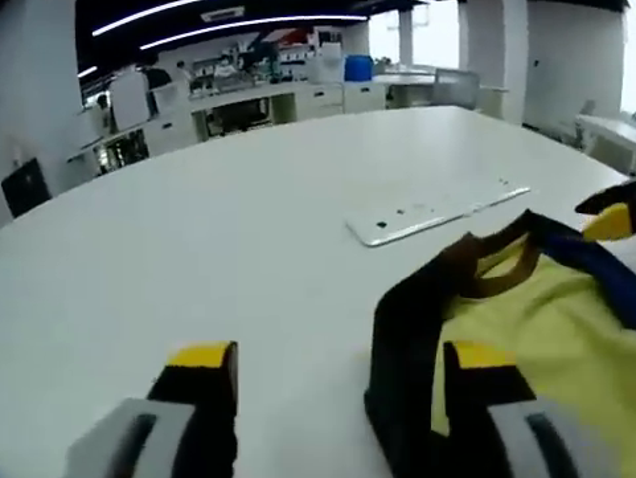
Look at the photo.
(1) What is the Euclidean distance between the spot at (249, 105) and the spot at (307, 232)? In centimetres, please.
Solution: From the spot at (249, 105) to the spot at (307, 232) it is 294.0 cm.
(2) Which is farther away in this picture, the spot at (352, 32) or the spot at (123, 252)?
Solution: As for the spot at (352, 32) and the spot at (123, 252), the farther away is the spot at (352, 32).
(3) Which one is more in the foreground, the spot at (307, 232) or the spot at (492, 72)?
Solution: When the spot at (307, 232) and the spot at (492, 72) are compared by distance to the camera, the closer is the spot at (307, 232).
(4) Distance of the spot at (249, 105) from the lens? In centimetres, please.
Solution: The camera depth at the spot at (249, 105) is 274.8 cm.
